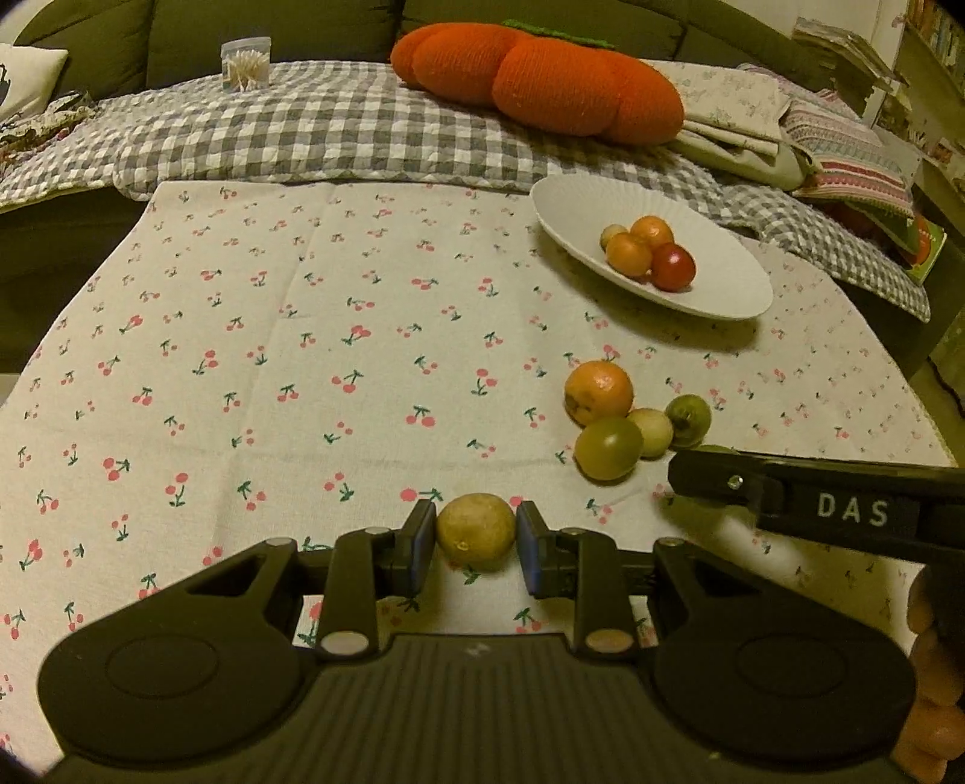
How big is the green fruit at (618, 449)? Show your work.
Real size ~ 3.1 cm
Endpoints: (574, 449), (643, 449)
Apparent size = 643 - 574 = 69 px
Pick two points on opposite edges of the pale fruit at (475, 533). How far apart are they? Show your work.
Real size ~ 2.6 cm
Endpoints: (475, 493), (475, 567)
Apparent size = 567 - 493 = 74 px
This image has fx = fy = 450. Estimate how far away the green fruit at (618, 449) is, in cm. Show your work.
Depth = focal length * real size / apparent size = 450 * 3.1 / 69 = 20.2 cm
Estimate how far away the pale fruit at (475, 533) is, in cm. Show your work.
Depth = focal length * real size / apparent size = 450 * 2.6 / 74 = 15.8 cm
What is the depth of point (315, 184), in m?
0.357
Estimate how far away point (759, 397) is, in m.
0.261
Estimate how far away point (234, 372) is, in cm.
21.0
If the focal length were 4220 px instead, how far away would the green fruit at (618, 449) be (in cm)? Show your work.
Depth = focal length * real size / apparent size = 4220 * 3.1 / 69 = 189.6 cm
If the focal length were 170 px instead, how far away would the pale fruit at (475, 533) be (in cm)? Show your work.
Depth = focal length * real size / apparent size = 170 * 2.6 / 74 = 6.0 cm
